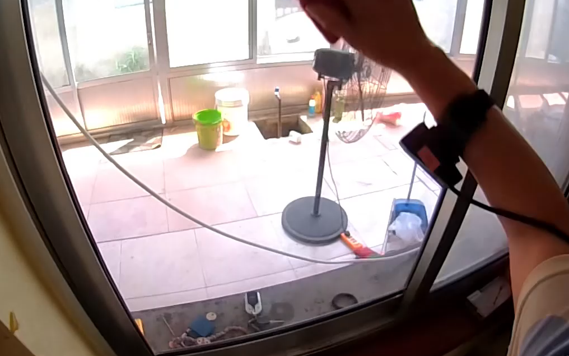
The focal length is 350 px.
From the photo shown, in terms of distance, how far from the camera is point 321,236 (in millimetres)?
2143

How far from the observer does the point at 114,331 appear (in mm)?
474

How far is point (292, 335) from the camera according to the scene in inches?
25.25

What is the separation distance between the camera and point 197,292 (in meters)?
1.69

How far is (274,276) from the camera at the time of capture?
1811 mm

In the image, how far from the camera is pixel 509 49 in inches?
14.04

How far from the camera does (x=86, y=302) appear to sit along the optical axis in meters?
0.42

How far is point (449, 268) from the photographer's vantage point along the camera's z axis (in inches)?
31.01
